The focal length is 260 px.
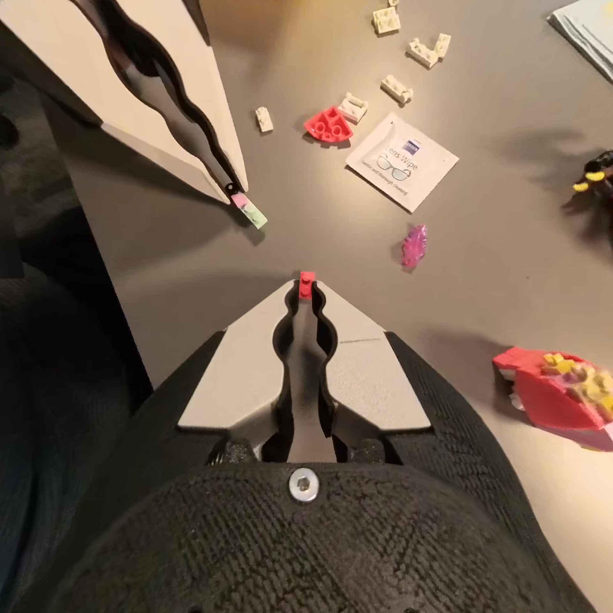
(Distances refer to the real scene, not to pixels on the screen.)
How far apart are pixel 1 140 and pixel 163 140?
1538 millimetres

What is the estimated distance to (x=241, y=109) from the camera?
0.181m

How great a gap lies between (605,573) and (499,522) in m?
0.160

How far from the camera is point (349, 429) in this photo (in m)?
0.069

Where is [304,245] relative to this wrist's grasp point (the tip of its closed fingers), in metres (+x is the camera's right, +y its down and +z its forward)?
(-0.001, -0.025, 0.008)

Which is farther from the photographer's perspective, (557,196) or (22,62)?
(557,196)

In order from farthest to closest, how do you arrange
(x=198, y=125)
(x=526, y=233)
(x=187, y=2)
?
1. (x=198, y=125)
2. (x=526, y=233)
3. (x=187, y=2)

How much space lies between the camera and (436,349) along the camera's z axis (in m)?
0.147

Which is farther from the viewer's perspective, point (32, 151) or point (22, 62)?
point (32, 151)

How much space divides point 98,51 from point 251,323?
12.9 cm

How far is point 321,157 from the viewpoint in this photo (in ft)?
0.565

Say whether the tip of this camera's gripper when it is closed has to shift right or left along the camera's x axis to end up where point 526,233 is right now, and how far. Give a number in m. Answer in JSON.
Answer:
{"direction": "right", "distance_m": 0.135}

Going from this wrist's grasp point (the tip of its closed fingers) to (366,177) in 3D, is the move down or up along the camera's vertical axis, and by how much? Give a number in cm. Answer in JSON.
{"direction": "up", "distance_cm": 7.0}

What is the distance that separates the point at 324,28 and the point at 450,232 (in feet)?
0.597

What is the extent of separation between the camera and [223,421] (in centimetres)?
6.6

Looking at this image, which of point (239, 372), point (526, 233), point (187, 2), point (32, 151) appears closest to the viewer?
point (239, 372)

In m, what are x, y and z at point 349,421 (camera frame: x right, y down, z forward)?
(0.011, 0.030, 0.068)

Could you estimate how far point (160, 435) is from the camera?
0.205 feet

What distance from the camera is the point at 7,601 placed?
0.464 feet

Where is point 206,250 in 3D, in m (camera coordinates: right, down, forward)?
(-0.063, -0.035, 0.162)

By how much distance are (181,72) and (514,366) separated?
21.4 cm

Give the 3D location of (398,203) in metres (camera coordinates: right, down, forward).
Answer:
(0.059, -0.066, 0.164)

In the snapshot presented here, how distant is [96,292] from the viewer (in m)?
0.244

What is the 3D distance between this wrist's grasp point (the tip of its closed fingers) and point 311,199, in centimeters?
5.8

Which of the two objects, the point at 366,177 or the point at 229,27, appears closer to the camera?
the point at 366,177

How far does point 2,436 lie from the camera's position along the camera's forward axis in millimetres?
140

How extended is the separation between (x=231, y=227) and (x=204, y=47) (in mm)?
84
